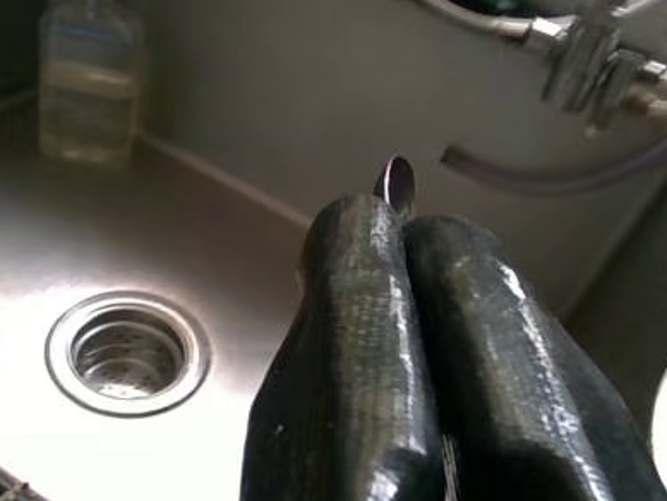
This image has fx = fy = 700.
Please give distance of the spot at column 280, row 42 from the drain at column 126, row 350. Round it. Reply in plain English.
The spot at column 280, row 42 and the drain at column 126, row 350 sit about 26 cm from each other.

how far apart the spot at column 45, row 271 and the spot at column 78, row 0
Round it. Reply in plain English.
The straight-line distance between the spot at column 45, row 271 and the spot at column 78, row 0 is 20 cm.

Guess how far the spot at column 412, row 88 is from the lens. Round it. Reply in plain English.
The spot at column 412, row 88 lies at roughly 50 cm from the camera.

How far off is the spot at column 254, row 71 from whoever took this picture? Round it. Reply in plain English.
The image puts the spot at column 254, row 71 at a depth of 55 cm.

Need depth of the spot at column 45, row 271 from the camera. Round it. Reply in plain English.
The spot at column 45, row 271 has a depth from the camera of 49 cm.

